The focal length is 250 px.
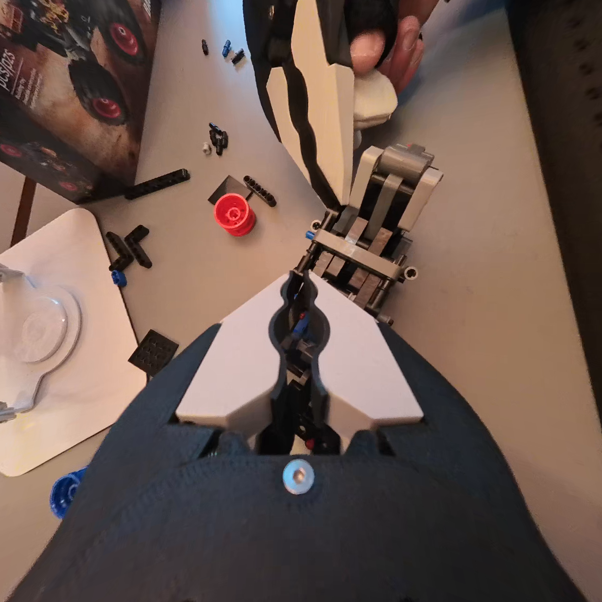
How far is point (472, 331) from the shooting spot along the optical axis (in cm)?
18.1

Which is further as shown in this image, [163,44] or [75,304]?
[163,44]

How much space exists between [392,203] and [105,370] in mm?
269

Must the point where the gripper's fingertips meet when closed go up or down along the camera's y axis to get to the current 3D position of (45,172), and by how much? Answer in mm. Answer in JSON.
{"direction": "up", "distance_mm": 99}

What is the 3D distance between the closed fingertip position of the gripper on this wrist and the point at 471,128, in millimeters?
198

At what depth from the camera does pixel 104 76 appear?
23.4cm

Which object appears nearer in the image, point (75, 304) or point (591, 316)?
point (591, 316)

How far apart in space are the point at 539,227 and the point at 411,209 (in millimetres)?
125

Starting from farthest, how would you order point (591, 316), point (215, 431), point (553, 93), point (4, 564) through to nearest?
1. point (4, 564)
2. point (553, 93)
3. point (591, 316)
4. point (215, 431)

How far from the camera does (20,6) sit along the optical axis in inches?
6.82

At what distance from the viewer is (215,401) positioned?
0.220 feet

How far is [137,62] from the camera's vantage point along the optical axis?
0.894ft

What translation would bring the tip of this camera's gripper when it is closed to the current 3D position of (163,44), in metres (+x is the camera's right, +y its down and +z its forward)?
(-0.162, -0.288, 0.147)

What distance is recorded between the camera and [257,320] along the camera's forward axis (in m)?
0.096

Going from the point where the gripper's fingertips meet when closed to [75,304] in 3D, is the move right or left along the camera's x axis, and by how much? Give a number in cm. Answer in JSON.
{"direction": "left", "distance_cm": 21.6}

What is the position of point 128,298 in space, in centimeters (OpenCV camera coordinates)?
(-16.5, -0.2, 24.2)

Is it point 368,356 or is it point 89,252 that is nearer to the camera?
point 368,356

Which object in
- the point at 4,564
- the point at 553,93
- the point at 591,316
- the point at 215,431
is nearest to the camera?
the point at 215,431

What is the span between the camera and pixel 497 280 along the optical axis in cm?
18.4

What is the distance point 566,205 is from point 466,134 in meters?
0.092

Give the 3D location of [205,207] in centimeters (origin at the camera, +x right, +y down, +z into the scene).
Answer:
(-9.2, -9.0, 24.5)

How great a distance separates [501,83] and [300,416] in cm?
30.9

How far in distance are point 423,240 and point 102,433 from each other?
1.039 feet

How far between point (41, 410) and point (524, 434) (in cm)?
38.9

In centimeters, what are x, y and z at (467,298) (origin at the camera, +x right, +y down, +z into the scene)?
(12.3, -0.1, 18.5)

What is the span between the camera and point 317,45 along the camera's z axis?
12.6 centimetres

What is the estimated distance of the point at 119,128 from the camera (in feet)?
0.817
